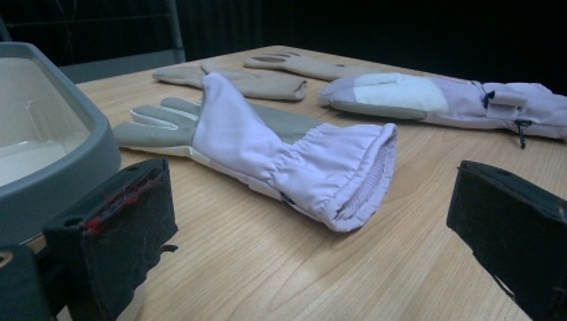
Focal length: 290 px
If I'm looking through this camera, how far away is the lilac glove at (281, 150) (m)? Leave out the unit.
0.202
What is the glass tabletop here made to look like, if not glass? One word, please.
Wood
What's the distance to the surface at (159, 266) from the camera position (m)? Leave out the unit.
0.157
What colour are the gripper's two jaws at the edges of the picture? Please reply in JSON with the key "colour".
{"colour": "black"}
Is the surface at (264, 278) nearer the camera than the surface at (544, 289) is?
nope
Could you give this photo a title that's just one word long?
Gloves
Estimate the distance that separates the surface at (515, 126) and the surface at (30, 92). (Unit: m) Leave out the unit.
0.453
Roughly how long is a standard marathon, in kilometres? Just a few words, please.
About 42 kilometres
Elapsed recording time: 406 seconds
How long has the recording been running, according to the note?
406 seconds
